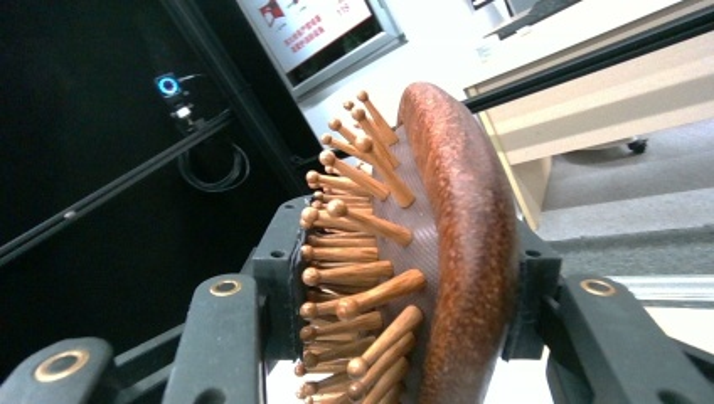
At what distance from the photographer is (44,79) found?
109.8 centimetres

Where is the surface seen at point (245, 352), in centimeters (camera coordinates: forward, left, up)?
(5.6, 1.7, -2.3)

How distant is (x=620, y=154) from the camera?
64.32 inches

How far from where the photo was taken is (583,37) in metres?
0.98

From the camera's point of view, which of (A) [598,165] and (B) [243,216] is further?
(A) [598,165]

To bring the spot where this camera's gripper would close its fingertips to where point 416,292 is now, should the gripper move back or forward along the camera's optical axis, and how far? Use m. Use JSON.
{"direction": "back", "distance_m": 0.038}

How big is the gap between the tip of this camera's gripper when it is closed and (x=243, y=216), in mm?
1487

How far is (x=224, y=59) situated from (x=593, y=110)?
131.1 cm

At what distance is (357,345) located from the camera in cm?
8.2

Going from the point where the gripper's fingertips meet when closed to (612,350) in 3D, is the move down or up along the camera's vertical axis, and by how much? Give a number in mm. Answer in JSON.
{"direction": "down", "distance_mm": 16}

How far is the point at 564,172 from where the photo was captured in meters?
1.73

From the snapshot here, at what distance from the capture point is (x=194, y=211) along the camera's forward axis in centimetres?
139.1

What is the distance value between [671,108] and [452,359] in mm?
1394

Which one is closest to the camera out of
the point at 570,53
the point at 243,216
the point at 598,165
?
the point at 570,53

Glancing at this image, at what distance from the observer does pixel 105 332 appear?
1.15 meters

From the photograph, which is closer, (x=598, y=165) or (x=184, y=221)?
(x=184, y=221)

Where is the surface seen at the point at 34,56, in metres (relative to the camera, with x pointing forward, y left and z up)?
(1.083, 0.957, 0.432)

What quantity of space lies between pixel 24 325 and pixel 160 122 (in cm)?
74.3

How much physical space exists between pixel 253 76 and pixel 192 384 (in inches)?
59.78

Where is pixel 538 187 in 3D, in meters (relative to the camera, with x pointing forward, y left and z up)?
(1.615, -0.806, 0.061)

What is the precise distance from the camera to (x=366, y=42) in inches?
52.55

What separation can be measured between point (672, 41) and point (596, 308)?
0.95m

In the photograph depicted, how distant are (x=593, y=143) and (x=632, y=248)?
37.1 cm

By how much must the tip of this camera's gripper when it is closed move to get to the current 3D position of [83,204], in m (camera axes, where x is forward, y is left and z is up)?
(0.972, 0.823, -0.003)

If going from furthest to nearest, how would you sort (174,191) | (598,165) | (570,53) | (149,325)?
(598,165) > (174,191) > (149,325) > (570,53)

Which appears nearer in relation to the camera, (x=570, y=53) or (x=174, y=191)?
(x=570, y=53)

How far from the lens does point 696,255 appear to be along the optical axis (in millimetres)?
1074
